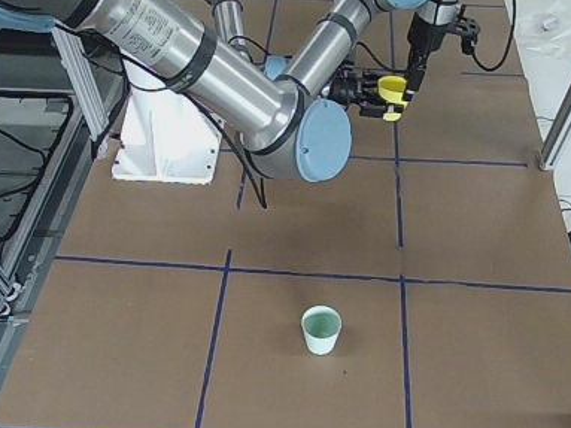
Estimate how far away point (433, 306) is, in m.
1.196
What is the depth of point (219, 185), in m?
1.404
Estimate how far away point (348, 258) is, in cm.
127.1
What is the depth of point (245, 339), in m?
1.151
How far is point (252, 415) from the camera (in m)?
1.054
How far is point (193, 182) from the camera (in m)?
1.405
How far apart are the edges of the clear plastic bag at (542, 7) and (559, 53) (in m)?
0.208
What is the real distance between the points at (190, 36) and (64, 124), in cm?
223.0
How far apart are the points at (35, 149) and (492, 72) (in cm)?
199.1
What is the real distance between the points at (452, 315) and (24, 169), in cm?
209.8
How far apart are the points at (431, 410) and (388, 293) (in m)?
0.282
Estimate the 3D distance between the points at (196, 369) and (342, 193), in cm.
58.8
